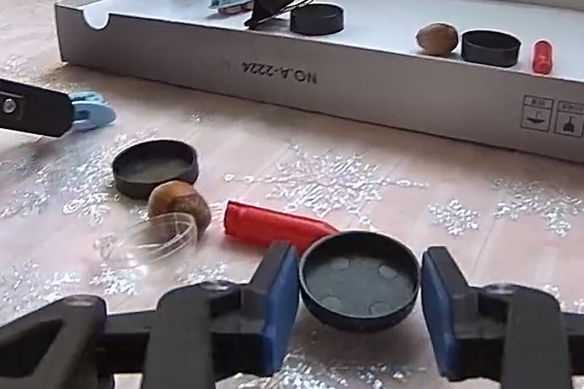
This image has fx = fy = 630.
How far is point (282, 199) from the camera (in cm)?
22.3
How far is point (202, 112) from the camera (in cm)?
28.4
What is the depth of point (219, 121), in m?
0.277
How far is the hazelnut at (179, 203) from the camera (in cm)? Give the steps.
Real size ≈ 2.1 cm
Opposite edges: (152, 192), (211, 217)
Size in the image = √((211 − 152)² + (217 − 192)²) = 64 px
Depth = focal length × real size / size in the image = 630 × 2.1 / 64 = 20.7 cm
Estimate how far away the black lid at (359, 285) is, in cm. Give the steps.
Real size ≈ 2.6 cm
Opposite edges: (359, 231), (359, 331)
Size in the image = 331 − 231 = 100 px
Depth = focal length × real size / size in the image = 630 × 2.6 / 100 = 16.4 cm
